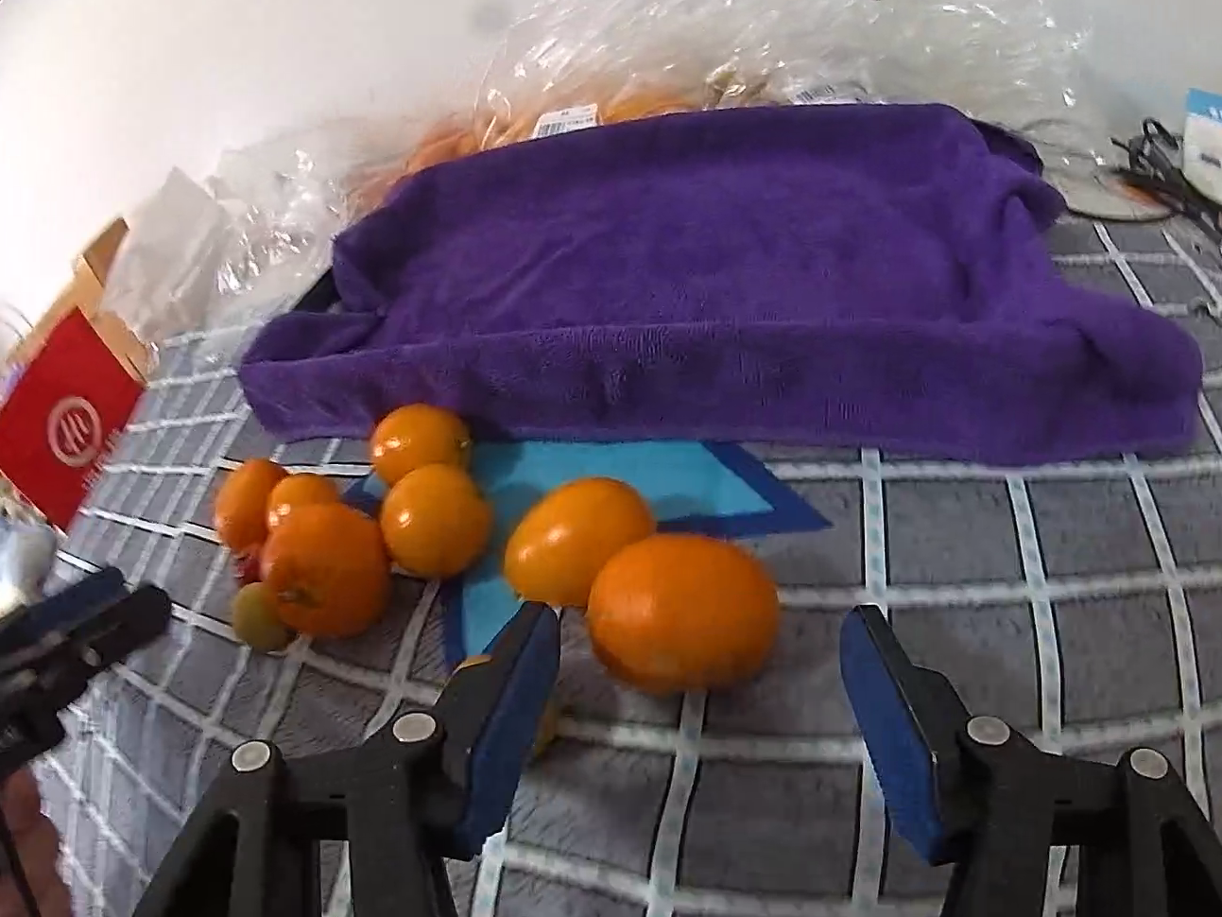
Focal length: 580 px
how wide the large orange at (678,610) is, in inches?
Around 1.5 inches.
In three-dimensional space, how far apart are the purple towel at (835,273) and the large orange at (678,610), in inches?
Around 6.1 inches.
